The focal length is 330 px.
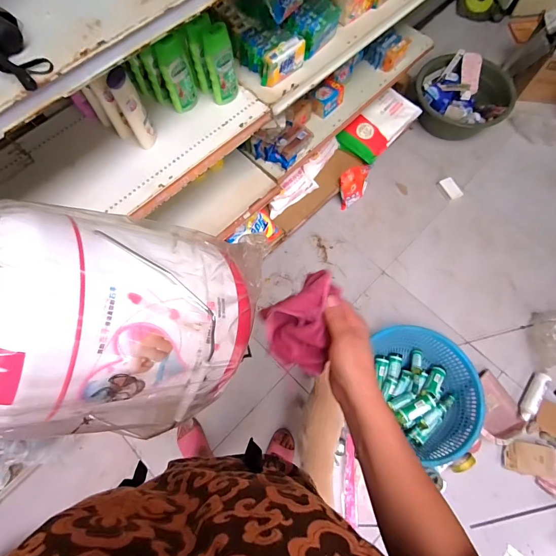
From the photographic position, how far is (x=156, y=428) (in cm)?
29.7

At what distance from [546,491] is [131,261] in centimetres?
154.9

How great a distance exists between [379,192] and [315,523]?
4.822 feet

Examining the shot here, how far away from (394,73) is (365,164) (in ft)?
1.137

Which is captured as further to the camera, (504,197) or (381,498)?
(504,197)

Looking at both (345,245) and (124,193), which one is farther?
(345,245)

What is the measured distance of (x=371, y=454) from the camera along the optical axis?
343mm

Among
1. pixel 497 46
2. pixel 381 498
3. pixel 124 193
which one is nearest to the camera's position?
pixel 381 498

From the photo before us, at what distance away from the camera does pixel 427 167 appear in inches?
58.65

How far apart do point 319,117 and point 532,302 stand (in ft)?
3.697

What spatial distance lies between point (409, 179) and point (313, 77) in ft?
2.729

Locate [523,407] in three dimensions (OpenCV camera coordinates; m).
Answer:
(0.900, 0.475, 1.224)

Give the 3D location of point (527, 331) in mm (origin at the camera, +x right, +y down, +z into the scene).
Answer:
(939, 199, 1255)

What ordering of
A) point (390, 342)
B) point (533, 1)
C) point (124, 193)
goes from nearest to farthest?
point (124, 193), point (390, 342), point (533, 1)

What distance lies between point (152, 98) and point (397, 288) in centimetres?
109.8

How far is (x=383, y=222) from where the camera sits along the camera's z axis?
4.899ft

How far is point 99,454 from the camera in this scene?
46.61 inches

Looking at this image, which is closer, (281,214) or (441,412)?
(441,412)

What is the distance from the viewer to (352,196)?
1.440 m

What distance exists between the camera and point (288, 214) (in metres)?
1.385

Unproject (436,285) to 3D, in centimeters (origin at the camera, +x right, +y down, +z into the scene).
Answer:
(64.6, 3.2, 136.1)

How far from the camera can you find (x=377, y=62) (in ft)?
3.915

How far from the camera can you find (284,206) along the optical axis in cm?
136.5
